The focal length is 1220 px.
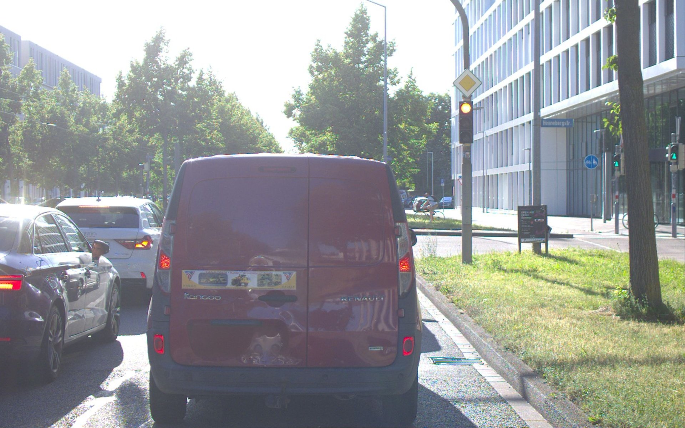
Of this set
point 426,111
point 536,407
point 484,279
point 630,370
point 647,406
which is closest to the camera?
point 647,406

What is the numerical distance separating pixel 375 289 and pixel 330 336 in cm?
39

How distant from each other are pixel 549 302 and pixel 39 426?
8.38 meters

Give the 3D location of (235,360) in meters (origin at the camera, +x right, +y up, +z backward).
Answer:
(-0.64, -0.92, -7.47)

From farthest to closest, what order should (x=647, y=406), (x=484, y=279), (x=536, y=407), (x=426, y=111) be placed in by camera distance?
(x=426, y=111), (x=484, y=279), (x=536, y=407), (x=647, y=406)

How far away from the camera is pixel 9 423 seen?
8092 millimetres

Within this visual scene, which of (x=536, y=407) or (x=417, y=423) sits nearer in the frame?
(x=417, y=423)

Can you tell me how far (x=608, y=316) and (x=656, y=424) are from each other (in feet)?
20.9

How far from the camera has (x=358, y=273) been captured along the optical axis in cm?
752

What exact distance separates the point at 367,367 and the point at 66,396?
2.81m

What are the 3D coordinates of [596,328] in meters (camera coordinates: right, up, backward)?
(2.63, -1.21, -12.54)

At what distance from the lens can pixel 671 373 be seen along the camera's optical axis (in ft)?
31.5

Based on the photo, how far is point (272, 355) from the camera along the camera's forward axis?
24.7 feet

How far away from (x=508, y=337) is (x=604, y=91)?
178 feet

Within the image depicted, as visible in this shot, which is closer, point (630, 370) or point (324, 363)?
point (324, 363)

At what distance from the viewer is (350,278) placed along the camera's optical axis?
7510 mm

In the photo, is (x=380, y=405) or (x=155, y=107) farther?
(x=155, y=107)

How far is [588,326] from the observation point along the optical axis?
1268cm

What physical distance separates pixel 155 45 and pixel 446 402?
6188 cm

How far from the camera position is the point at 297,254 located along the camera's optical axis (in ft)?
24.4

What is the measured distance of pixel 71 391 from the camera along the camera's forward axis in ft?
30.9

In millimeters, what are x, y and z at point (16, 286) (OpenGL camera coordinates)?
(-2413, -567, -9105)

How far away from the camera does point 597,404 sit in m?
8.21
